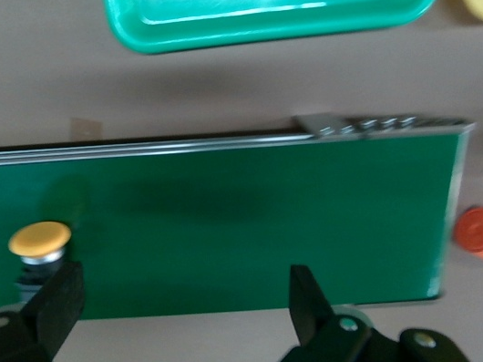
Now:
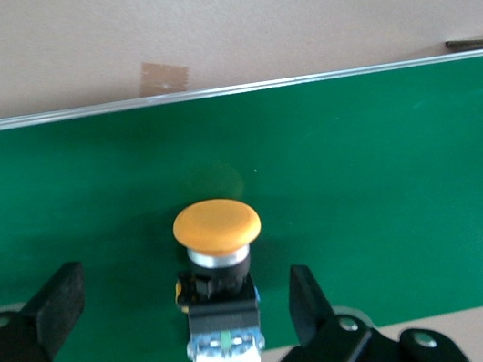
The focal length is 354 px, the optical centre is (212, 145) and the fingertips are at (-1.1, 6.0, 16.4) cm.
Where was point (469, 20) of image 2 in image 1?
[312, 102]
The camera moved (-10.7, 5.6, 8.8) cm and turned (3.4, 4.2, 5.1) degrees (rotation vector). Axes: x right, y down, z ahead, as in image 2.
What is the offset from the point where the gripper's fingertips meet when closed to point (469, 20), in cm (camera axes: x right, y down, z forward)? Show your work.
Same point in image 1: (312, 102)
Lens distortion: small
Without the rotation = (312, 102) rotated by (-3.4, -4.2, -5.1) degrees = (281, 116)
Parallax in x = 281 - 469 = -188 px
Pixels from centre = 281 - 212 = 69 px
Depth = (focal length * move right - pixels from centre * move ahead) / parallax = (354 * (-10.7) - 69 * 8.8) / (-188) = (-3787.8 - 607.2) / (-188) = -4395 / (-188) = 23.4 cm
Right of the camera: about 17.2 cm
Down from the camera: about -8.4 cm
Offset = (right, down, depth) - fingertips = (17.2, -8.4, 23.4) - (-1.1, 6.0, 16.4) = (18.3, -14.4, 7.0) cm
Between the fingers? no
